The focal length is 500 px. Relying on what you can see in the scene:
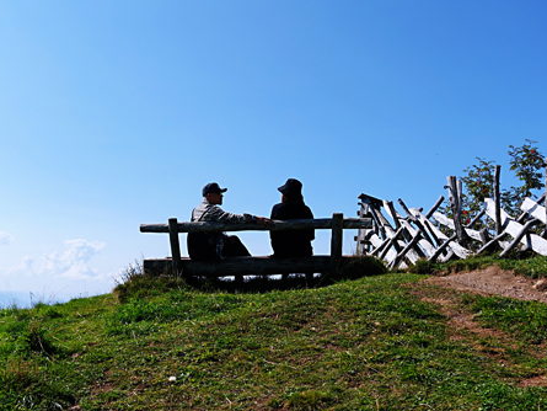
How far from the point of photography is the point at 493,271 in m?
9.55

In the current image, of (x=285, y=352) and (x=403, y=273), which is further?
(x=403, y=273)

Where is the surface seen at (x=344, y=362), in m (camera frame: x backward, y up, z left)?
(-4.98, -1.53, -0.69)

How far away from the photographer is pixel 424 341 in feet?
18.0

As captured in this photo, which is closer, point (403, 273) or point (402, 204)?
point (403, 273)

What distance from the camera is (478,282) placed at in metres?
9.10

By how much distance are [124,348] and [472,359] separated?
369 centimetres

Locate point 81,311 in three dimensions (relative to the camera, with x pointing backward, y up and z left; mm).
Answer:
(-8373, -1818, 3275)

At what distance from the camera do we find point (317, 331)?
19.2 ft

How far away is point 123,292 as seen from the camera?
8927 mm

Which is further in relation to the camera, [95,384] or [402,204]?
[402,204]

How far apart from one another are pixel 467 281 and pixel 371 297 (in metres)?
3.22

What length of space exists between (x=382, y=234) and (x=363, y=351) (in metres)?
11.5

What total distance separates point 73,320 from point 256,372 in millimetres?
4119

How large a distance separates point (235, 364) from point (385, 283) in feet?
12.1

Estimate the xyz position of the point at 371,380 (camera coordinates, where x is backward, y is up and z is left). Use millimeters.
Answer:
(-4658, -1597, -889)

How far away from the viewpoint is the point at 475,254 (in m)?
11.4

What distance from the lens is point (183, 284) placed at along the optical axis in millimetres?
9380

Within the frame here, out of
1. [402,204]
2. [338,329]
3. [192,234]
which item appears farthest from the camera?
[402,204]

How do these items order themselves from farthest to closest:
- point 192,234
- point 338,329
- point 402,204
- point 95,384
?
point 402,204
point 192,234
point 338,329
point 95,384

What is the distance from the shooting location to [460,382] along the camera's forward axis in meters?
4.65

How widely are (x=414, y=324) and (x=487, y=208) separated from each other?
759 cm

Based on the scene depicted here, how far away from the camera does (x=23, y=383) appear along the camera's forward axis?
4.69 meters
